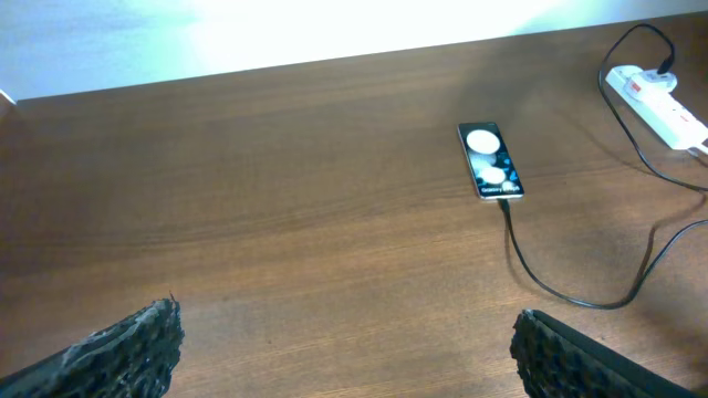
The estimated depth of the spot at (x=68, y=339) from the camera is 442mm.
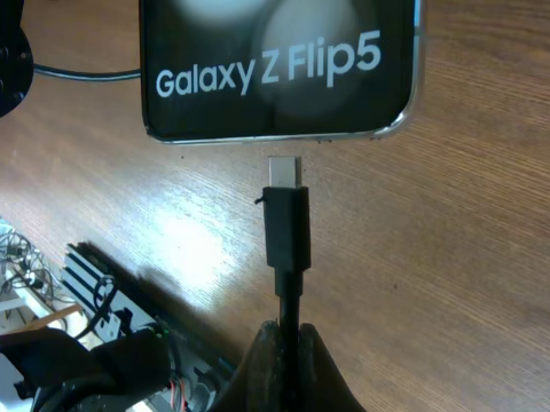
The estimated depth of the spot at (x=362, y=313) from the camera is 294mm.
